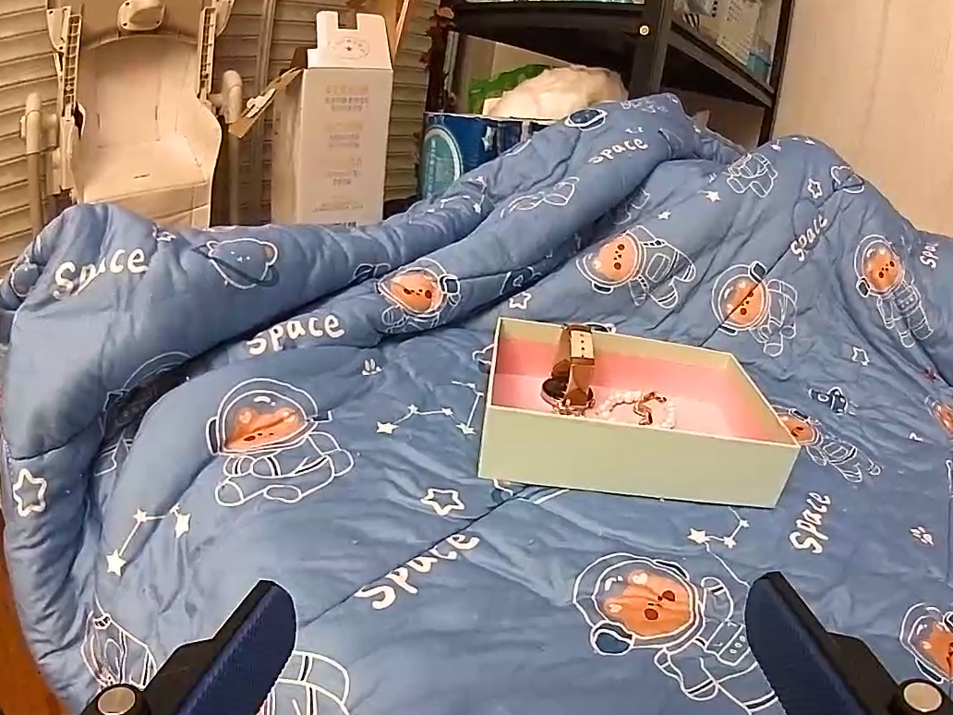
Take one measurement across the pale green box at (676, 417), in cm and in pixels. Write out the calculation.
Real size: about 22.0 cm
Opposite edges: (486, 398), (789, 429)
Size in the image = sqrt((789 - 486)^2 + (429 - 398)^2) = 305 px
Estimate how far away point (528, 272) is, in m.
0.527
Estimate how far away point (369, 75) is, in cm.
58.6
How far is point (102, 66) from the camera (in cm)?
82.3
